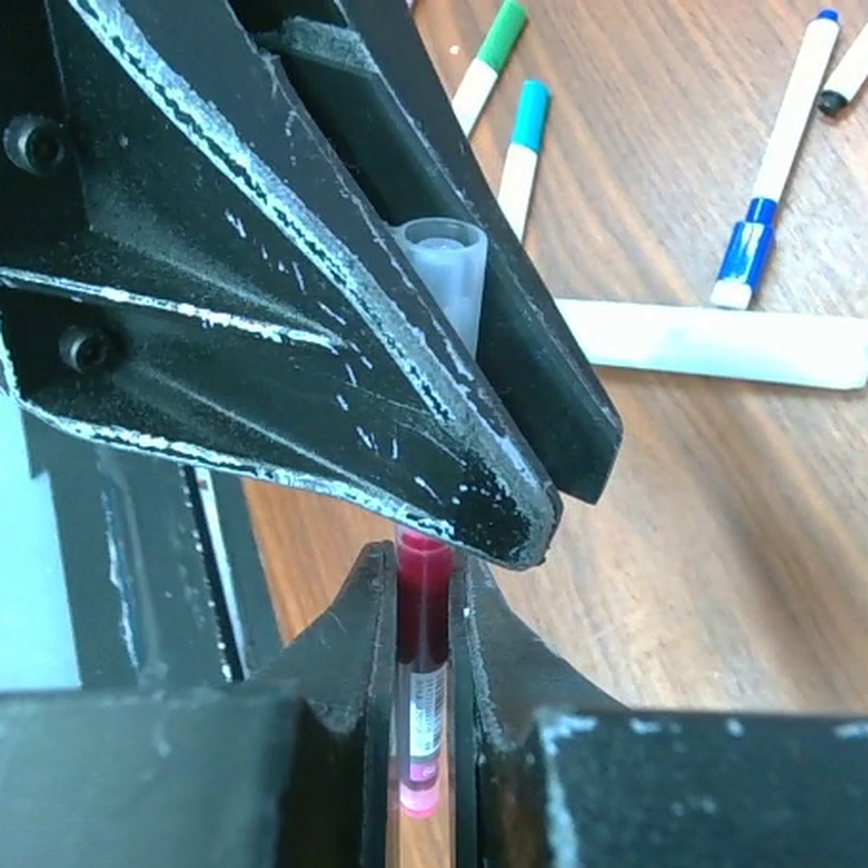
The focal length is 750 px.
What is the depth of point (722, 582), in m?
0.265
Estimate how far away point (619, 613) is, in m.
0.283
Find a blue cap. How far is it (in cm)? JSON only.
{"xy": [535, 100], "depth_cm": 32.3}
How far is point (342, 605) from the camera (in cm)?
10.7
